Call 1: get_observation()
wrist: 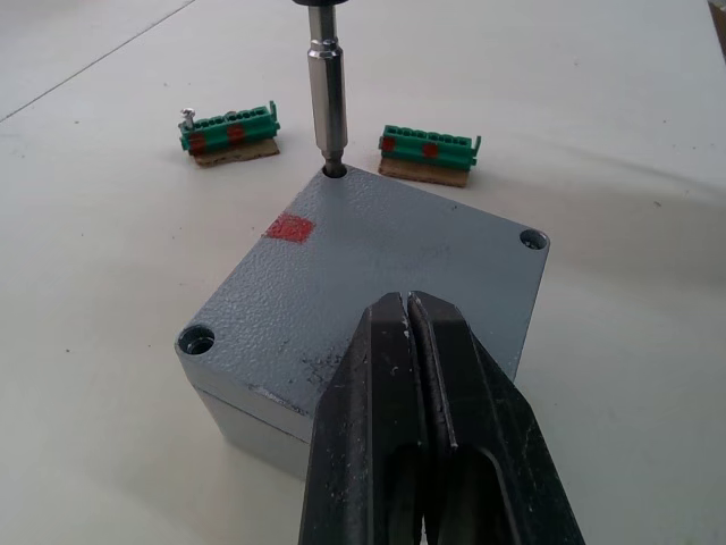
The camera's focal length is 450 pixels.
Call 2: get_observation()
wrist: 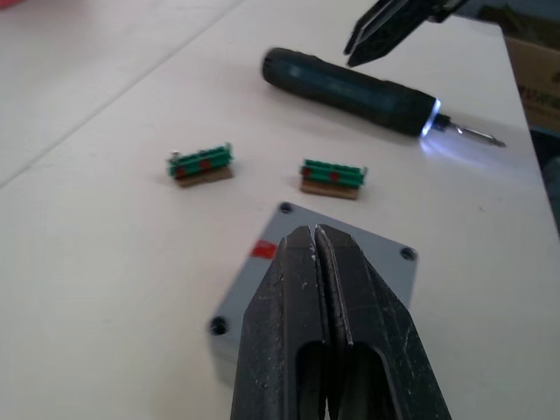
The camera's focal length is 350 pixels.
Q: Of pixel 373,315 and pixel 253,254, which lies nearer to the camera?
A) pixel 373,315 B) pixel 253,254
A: A) pixel 373,315
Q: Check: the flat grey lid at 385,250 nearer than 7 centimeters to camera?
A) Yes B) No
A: B) No
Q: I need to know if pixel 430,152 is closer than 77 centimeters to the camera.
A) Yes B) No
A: A) Yes
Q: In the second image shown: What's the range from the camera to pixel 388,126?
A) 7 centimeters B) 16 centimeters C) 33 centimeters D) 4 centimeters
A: C) 33 centimeters
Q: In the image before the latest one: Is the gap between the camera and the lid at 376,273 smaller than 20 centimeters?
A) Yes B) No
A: A) Yes
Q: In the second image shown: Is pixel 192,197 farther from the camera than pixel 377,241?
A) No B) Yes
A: B) Yes
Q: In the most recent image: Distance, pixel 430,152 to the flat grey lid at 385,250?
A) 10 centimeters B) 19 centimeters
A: B) 19 centimeters
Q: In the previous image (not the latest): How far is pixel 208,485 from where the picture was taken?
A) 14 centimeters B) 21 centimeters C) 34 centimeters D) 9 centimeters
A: A) 14 centimeters
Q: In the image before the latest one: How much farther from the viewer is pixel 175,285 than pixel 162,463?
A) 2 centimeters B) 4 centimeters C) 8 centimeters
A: B) 4 centimeters
